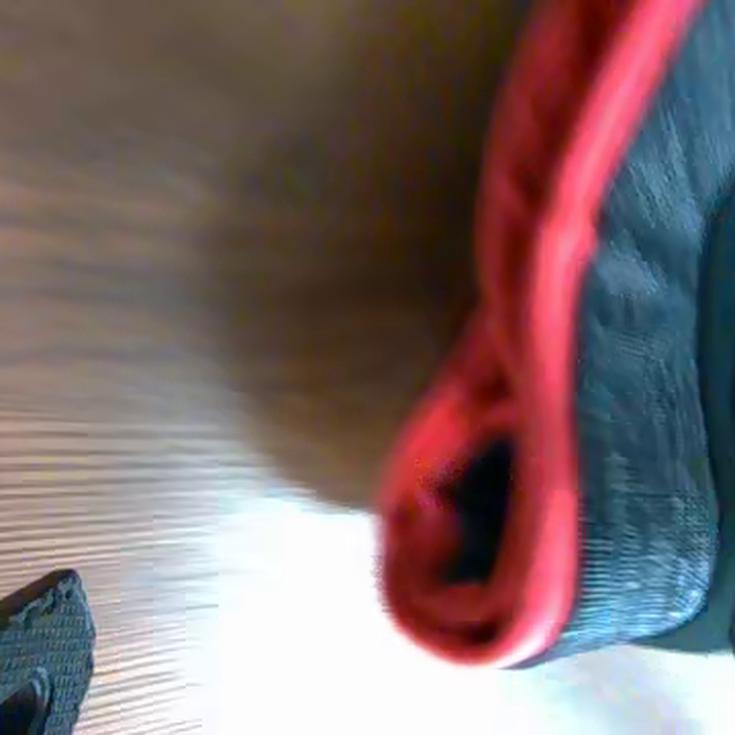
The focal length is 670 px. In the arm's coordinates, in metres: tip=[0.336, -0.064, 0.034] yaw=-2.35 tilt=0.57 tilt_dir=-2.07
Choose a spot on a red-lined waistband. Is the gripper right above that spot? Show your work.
Red-lined waistband: at (548, 388)
Where the gripper would land: (288, 472)
Offset right in the image ≈ 0.029 m
Offset up in the image ≈ 0.026 m
Image right, in the arm's axes = (cos(yaw), sin(yaw)) = (cos(-2.35), sin(-2.35)) = (-0.703, -0.711)
Image up, in the arm's axes = (-sin(yaw), cos(yaw)) = (0.711, -0.703)
Move = offset right × image right + offset up × image up = 0.029 × (-0.703, -0.711) + 0.026 × (0.711, -0.703) = (-0.002, -0.039) m
Target = tip + move = (0.336, -0.064) + (-0.002, -0.039) = (0.334, -0.103) m
Length of the move = √((-0.002)² + (-0.039)²) = 0.039 m
Lined up (within 0.02 m)? 0.039 ≥ 0.02, so no
